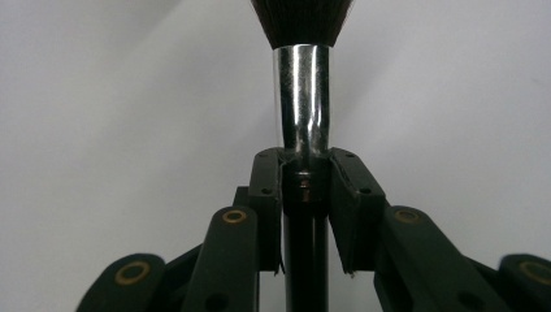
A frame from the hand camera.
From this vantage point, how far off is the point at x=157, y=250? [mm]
155mm.
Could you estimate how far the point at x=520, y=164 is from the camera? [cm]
Roughly 15.1cm.
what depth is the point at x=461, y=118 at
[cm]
Estimated at 15.7cm.
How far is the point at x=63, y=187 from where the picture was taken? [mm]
Somewhere near 163mm.
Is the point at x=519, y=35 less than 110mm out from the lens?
no
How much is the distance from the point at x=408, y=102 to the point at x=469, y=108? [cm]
Straight line: 3.4cm.
